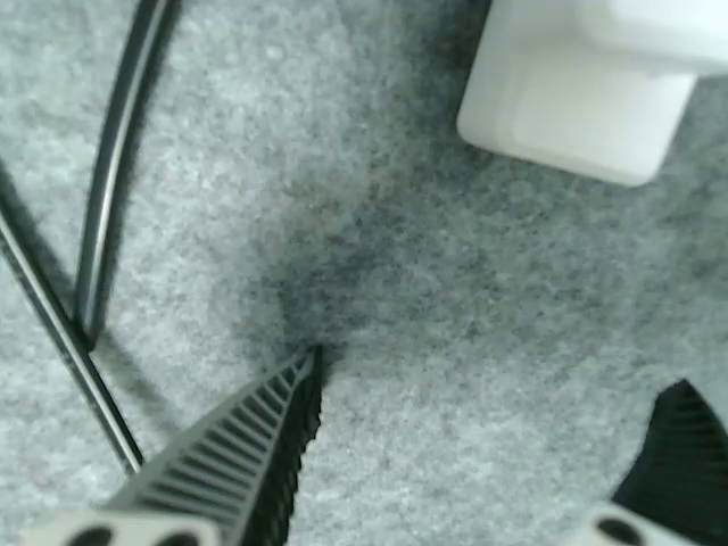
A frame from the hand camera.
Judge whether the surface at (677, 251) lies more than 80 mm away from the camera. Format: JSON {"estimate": true}
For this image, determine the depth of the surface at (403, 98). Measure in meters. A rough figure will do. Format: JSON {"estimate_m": 0.09}
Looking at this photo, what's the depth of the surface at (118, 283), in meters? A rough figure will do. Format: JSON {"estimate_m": 0.10}
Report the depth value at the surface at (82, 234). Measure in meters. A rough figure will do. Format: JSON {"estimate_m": 0.10}
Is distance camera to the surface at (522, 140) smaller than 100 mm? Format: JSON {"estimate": true}
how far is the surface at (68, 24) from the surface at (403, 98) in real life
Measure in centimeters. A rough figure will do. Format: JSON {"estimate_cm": 6}
